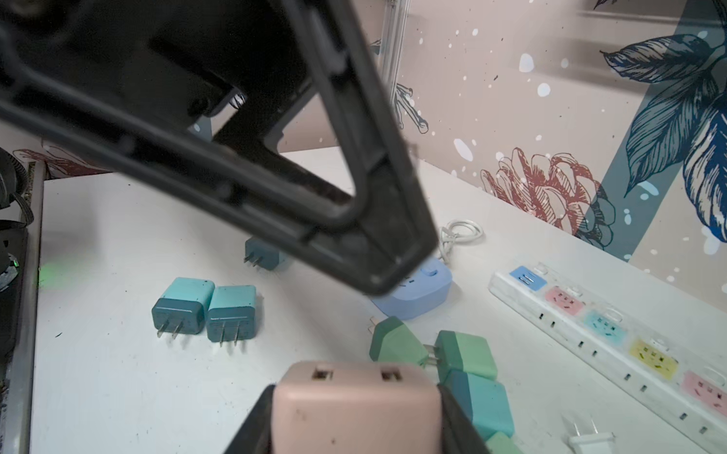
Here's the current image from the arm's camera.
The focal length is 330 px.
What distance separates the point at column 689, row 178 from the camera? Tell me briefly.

Close to 49.6 cm.

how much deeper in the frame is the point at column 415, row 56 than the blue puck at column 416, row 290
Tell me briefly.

My estimate is 46.1 cm.

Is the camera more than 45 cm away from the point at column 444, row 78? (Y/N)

Y

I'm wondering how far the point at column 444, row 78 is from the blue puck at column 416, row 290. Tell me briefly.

About 58.8 cm apart.

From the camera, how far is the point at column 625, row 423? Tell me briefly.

Somewhere near 29.9 cm.

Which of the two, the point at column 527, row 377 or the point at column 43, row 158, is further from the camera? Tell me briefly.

My answer is the point at column 43, row 158.

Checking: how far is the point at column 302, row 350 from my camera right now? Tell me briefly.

The depth is 31.0 cm.

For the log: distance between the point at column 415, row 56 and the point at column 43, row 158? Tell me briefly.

Around 78.5 cm.

